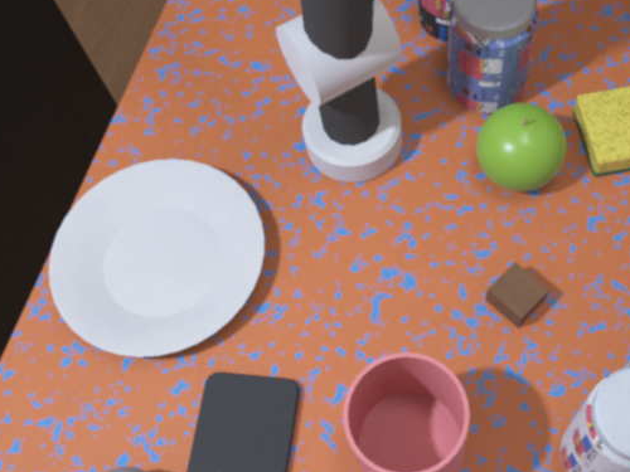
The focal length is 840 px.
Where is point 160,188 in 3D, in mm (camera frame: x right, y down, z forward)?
(-133, -41, 742)

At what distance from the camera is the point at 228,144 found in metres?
0.77

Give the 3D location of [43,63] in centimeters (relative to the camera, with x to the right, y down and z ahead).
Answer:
(-35.6, -22.8, 114.6)

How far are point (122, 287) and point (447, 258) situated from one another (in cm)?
27.1

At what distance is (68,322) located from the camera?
68.8 centimetres

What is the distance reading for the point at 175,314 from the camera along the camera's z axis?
698mm

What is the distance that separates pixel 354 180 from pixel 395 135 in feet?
0.17

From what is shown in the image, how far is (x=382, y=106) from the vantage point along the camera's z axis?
2.370 ft

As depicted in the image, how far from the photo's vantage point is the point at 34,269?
4.046 feet

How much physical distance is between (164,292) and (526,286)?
0.29 m

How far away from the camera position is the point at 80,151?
1.28 metres

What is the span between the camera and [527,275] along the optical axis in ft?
2.14

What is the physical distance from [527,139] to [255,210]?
0.23 m

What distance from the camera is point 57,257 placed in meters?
0.72
